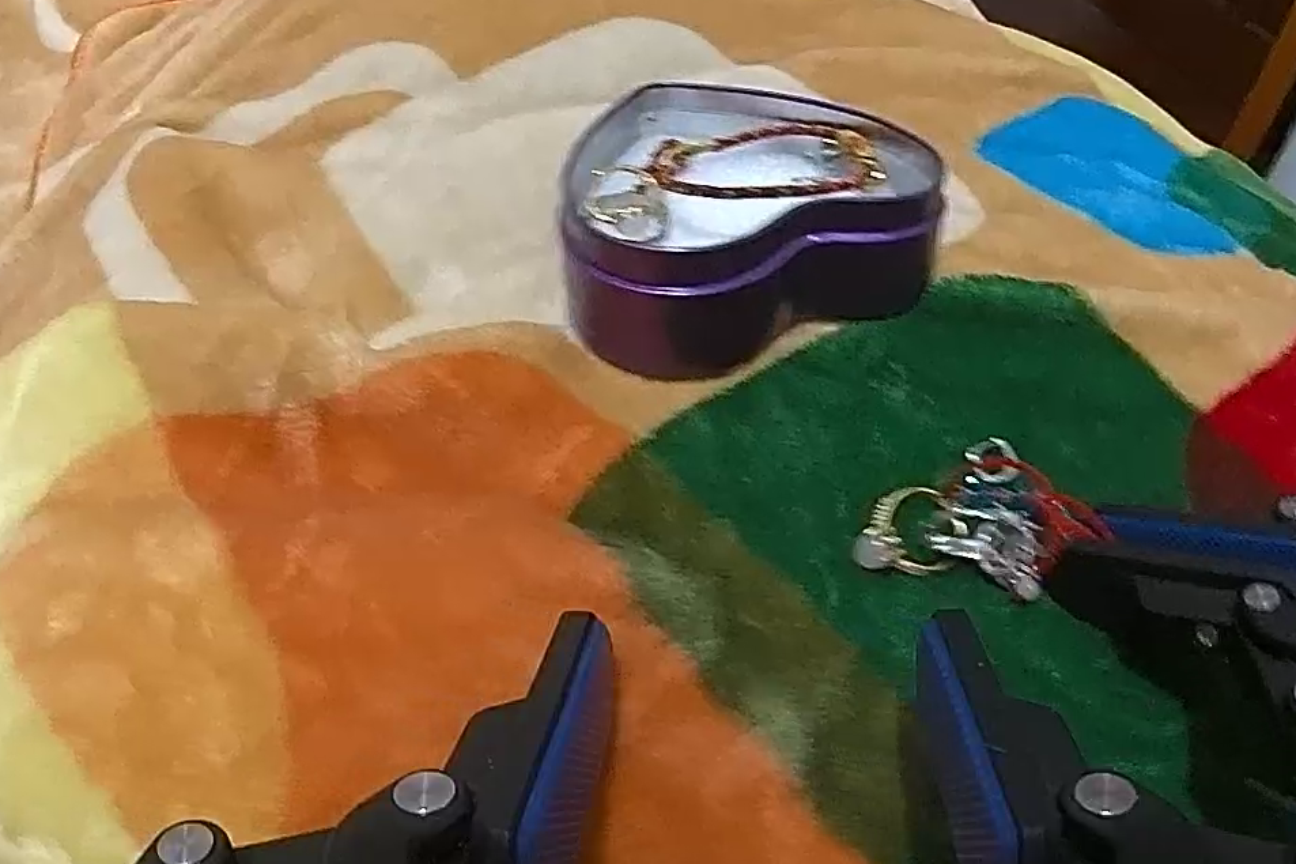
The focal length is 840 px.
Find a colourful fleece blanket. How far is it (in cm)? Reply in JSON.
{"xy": [248, 464], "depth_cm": 14.1}
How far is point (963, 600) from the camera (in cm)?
16.3
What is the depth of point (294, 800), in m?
0.095
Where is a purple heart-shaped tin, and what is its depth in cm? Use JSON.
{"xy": [701, 286], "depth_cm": 17.7}
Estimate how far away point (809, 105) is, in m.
0.234
